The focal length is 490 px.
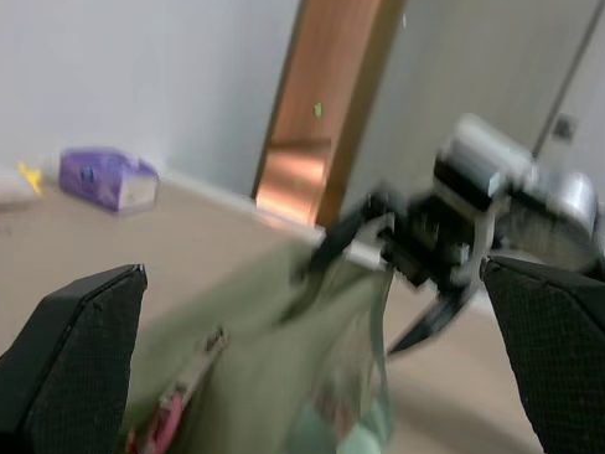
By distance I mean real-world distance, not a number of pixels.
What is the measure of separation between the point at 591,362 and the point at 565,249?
30.3 centimetres

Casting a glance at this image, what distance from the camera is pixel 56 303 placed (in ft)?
0.243

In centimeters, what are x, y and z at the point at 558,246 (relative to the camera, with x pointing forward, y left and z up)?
(33.8, -17.2, -1.3)

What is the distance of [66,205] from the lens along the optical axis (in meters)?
0.681

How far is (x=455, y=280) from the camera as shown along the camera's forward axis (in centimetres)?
34.2

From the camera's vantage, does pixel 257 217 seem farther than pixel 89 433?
Yes

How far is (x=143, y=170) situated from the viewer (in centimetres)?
74.3

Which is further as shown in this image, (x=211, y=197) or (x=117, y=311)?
(x=211, y=197)

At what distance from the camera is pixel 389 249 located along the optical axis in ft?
1.188

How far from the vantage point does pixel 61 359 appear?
6.3 cm

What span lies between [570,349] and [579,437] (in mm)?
12

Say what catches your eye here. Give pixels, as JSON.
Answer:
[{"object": "pouch", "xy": [285, 390]}]

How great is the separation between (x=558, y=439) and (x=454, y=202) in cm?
26.2

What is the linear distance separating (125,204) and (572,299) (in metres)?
0.708

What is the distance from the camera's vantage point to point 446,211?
1.093 ft

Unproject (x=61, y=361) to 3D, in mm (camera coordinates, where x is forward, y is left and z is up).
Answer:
(62, 32, -18)

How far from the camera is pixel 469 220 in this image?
32.7 centimetres

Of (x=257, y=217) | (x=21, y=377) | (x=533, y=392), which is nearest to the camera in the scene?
(x=21, y=377)
